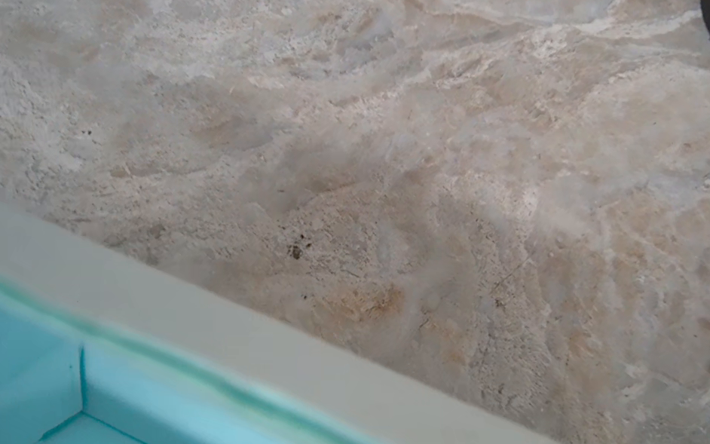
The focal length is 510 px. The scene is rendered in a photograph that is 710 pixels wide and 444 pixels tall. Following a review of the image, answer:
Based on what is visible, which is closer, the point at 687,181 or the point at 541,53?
the point at 687,181

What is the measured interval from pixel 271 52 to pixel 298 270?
4.54 inches

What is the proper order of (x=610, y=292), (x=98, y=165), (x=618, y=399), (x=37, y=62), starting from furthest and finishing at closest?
1. (x=37, y=62)
2. (x=98, y=165)
3. (x=610, y=292)
4. (x=618, y=399)

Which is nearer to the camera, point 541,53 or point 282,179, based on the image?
point 282,179

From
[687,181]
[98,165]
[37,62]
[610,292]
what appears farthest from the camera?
[37,62]

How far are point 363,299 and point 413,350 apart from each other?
1.15 inches

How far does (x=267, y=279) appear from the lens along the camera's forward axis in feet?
0.716

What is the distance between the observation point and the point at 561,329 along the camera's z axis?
198mm

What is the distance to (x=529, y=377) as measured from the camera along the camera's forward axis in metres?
0.190

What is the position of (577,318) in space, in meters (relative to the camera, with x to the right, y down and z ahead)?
(0.093, 0.039, 0.199)

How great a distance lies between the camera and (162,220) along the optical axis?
0.772 ft

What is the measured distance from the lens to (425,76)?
0.863 ft

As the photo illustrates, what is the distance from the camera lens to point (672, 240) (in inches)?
8.34

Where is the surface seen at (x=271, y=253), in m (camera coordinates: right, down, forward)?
(-0.035, 0.015, 0.224)

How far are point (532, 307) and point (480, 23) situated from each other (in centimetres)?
15.0

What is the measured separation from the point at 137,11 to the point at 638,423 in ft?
0.995

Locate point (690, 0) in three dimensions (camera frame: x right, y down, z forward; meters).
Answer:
(0.186, -0.113, 0.276)

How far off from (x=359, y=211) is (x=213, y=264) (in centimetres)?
6.5

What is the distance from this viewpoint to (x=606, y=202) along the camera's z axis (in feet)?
0.733

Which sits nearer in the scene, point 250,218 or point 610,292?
point 610,292

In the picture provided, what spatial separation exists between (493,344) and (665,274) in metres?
0.083

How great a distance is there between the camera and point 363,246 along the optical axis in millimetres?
222

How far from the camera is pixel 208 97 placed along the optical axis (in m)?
0.265
